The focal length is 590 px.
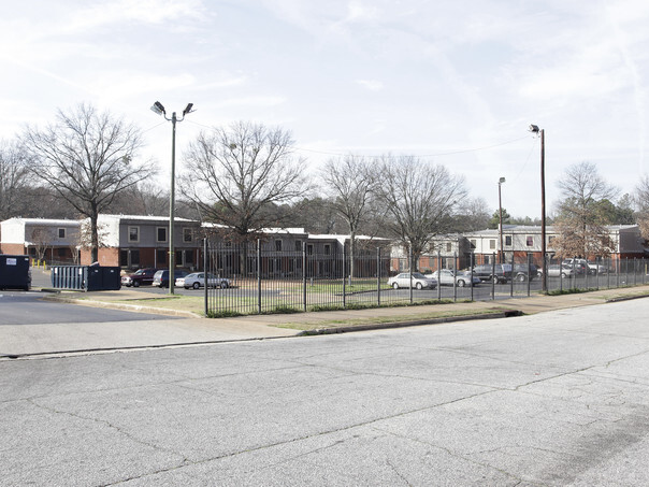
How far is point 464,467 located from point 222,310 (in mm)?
14861

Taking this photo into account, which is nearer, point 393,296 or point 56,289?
point 393,296

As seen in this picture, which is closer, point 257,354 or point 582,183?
point 257,354

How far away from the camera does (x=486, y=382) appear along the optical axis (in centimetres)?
914

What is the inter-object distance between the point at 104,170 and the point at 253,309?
145 feet

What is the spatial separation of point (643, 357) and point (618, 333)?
4.41 meters

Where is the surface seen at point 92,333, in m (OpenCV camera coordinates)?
(-5.75, 2.24, 14.79)

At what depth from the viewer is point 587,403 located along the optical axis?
7.80m

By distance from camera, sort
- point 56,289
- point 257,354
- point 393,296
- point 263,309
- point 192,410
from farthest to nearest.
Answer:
point 56,289
point 393,296
point 263,309
point 257,354
point 192,410

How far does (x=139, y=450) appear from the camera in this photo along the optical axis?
5640 millimetres

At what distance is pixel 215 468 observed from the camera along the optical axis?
5192mm

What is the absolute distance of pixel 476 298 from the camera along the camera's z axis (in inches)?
1123

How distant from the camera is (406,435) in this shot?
6193 mm

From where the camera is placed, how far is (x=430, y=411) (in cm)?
724

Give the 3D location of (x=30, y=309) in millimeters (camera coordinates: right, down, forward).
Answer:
(-10543, 2353, 21386)

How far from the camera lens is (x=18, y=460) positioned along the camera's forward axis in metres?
5.34

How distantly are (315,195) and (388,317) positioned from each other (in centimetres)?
4249

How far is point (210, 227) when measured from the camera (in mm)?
56769

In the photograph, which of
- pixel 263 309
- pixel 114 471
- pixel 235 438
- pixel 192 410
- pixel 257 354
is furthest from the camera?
pixel 263 309

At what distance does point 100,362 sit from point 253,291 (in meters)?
9.32

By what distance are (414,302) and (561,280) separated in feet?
47.6

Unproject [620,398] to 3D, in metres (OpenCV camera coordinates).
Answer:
(4.10, 2.14, 8.14)
